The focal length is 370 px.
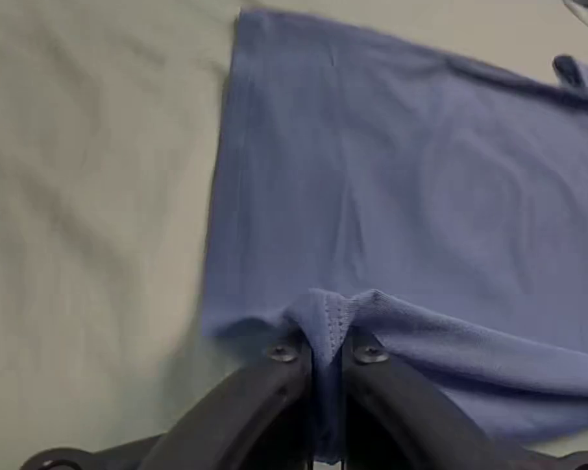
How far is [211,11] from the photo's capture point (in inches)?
14.13

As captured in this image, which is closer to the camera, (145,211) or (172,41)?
(145,211)

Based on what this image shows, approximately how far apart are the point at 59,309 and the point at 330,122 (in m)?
0.248

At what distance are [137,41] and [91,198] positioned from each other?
0.612 feet

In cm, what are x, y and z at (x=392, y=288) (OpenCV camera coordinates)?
(6.4, 3.6, 23.7)

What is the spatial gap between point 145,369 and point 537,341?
264 mm

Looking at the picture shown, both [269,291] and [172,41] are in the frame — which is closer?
[269,291]

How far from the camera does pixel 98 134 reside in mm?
257

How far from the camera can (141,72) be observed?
29.5 centimetres

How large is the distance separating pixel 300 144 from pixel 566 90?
1.347 ft

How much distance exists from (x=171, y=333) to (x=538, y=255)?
0.289 m

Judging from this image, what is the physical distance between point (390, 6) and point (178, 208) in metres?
0.426

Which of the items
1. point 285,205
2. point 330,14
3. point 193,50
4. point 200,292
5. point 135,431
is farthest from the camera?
point 330,14

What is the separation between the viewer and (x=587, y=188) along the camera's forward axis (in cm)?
32.1

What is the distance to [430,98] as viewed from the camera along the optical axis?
1.111 ft

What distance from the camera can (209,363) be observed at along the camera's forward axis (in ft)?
0.657

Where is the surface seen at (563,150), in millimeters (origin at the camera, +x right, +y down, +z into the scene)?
(314, -89, 344)

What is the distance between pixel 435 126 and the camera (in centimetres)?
32.0

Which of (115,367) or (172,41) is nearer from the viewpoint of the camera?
(115,367)

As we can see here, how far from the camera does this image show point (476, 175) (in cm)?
30.1

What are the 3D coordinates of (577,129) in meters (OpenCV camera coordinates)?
(0.374, -0.126, 0.372)

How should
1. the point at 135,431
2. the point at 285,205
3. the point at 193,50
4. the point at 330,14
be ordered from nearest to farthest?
the point at 135,431 < the point at 285,205 < the point at 193,50 < the point at 330,14

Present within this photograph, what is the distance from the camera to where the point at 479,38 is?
17.85 inches
